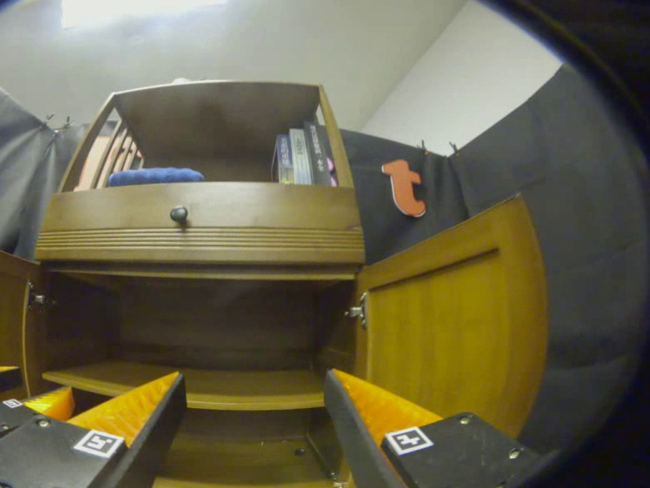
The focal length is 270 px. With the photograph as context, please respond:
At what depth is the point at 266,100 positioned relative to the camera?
655 millimetres

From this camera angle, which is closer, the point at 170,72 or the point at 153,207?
the point at 153,207

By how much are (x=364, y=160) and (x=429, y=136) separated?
82.2 centimetres

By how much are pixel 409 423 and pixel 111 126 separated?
1.28 m

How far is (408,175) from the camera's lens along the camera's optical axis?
1.11m

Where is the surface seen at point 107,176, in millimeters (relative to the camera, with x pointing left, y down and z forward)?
(535, -216, 497)

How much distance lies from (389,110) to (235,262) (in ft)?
7.42

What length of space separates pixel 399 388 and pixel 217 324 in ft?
1.78

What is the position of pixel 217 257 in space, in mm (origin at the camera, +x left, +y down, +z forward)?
(145, 20, 341)

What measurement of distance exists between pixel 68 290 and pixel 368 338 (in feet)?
1.83

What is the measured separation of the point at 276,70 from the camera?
1.70 m

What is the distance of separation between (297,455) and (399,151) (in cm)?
136.2

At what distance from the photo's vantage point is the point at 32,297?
21.7 cm

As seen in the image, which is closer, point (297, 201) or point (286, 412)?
point (297, 201)

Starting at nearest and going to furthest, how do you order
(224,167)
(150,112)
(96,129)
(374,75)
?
(96,129)
(150,112)
(224,167)
(374,75)

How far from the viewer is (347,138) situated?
3.543 ft

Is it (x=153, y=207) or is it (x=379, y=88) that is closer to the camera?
(x=153, y=207)

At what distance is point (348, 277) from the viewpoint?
16.00 inches

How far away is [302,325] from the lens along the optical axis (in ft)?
2.40

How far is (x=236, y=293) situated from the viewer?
699 millimetres

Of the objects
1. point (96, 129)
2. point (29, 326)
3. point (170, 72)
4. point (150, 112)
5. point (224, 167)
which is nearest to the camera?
point (29, 326)

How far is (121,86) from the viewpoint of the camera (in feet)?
4.36

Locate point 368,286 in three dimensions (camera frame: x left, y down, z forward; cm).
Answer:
(-6.6, 7.0, 39.1)
